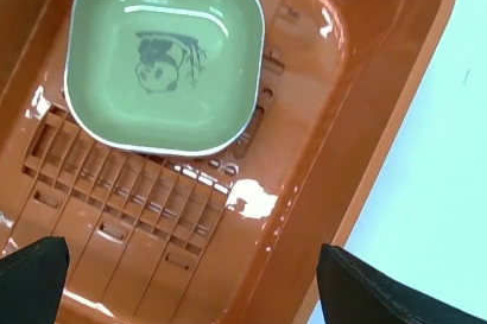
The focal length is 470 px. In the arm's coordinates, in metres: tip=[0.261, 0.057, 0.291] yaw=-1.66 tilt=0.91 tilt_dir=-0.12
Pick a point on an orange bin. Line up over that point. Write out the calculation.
Orange bin: at (386, 147)
Going straight down, the gripper lands at: (189, 226)
Error right in the picture ≈ 0.115 m
Error up in the picture ≈ 0.050 m
Picture right, in the arm's axes = (cos(yaw), sin(yaw)) = (cos(-1.66), sin(-1.66)) = (-0.089, -0.996)
Picture up, in the arm's axes = (-sin(yaw), cos(yaw)) = (0.996, -0.089)
Move = error right × picture right + error up × picture up = 0.115 × (-0.089, -0.996) + 0.050 × (0.996, -0.089) = (0.040, -0.119) m
Target = tip + move = (0.261, 0.057) + (0.040, -0.119) = (0.301, -0.062) m
Length of the move = √(0.040² + (-0.119)²) = 0.126 m
Lined up before the move (within 0.02 m)? 0.126 ≥ 0.02, so no
